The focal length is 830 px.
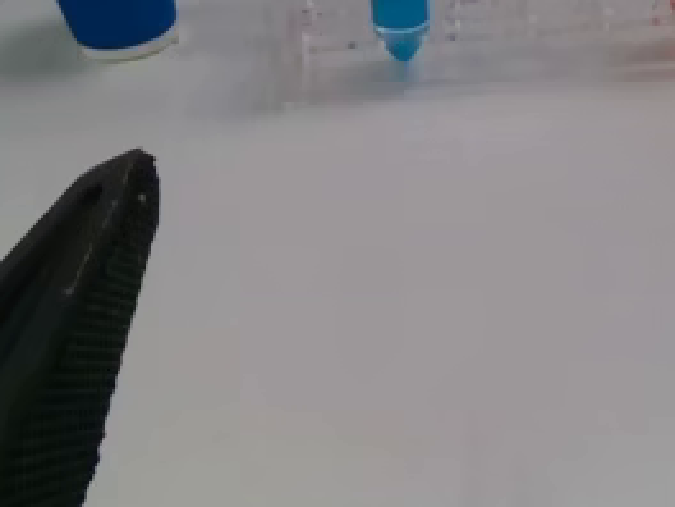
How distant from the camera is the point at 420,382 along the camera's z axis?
28.2 cm

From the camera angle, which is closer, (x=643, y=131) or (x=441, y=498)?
(x=441, y=498)

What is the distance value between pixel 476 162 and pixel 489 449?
5.76 inches

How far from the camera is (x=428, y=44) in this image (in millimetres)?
409

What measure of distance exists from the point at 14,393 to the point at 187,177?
30.7 centimetres

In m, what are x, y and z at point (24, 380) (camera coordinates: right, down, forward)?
(-0.030, 0.012, 0.081)

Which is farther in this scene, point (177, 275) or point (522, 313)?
point (177, 275)

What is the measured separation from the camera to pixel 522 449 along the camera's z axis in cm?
25.8

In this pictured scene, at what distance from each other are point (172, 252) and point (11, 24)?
9.98 inches

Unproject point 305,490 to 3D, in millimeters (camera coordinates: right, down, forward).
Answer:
(-9, 72, 258)

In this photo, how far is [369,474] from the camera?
259 millimetres

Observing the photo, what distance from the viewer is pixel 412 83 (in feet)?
1.355

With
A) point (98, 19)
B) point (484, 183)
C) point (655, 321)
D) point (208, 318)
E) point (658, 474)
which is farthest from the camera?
point (98, 19)

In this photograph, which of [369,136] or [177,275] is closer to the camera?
[177,275]

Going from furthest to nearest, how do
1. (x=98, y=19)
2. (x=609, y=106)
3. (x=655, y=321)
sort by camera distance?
(x=98, y=19) → (x=609, y=106) → (x=655, y=321)

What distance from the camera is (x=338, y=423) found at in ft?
0.899

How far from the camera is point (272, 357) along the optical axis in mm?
298

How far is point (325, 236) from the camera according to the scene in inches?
13.39

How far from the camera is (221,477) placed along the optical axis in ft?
0.870

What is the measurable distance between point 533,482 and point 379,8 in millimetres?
236

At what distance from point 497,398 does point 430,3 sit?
20.7cm

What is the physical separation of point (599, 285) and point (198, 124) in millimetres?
213

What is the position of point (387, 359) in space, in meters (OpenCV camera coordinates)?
(0.018, 0.037, 0.290)
